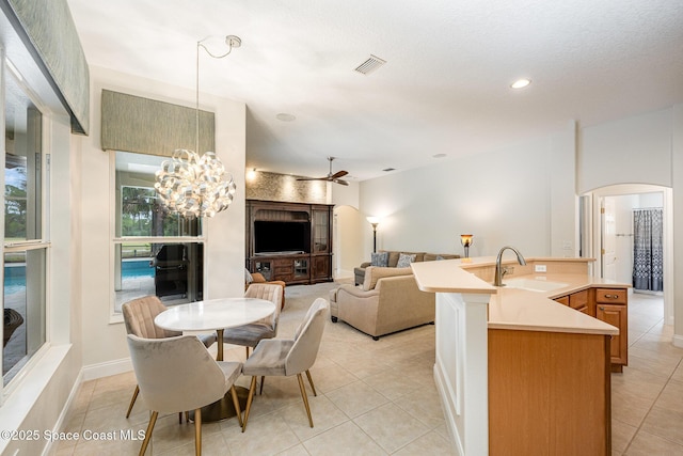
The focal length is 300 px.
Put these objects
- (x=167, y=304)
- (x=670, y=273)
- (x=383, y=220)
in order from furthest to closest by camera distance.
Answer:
(x=383, y=220), (x=670, y=273), (x=167, y=304)

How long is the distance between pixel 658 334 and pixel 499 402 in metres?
4.01

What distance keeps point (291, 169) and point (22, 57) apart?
5.58 m

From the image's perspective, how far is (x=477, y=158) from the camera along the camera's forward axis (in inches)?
224

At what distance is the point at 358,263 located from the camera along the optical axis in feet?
30.3

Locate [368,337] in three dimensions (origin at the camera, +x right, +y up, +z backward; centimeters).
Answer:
(35, -141, -380)

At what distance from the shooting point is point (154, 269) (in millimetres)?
3150

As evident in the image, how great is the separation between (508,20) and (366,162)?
443 centimetres

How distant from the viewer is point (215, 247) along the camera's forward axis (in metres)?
3.29

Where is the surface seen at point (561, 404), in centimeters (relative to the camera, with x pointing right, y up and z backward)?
(114, -91, -153)

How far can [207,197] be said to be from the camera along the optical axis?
2.34 m

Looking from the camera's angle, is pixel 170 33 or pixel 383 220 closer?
pixel 170 33

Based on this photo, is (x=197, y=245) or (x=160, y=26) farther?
(x=197, y=245)

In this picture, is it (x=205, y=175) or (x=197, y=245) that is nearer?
(x=205, y=175)

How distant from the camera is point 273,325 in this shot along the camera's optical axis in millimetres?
2816

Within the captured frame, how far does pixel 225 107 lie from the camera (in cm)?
336

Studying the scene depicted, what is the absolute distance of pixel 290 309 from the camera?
5305 mm

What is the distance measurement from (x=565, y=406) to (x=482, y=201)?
4609 mm

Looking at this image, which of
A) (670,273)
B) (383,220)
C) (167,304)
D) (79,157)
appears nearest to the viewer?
(79,157)

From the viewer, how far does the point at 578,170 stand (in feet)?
14.1

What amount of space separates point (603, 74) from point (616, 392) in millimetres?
2857

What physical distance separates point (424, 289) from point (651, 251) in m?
7.55

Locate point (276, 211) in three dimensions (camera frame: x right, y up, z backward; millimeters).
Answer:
(-1651, 409, -7590)
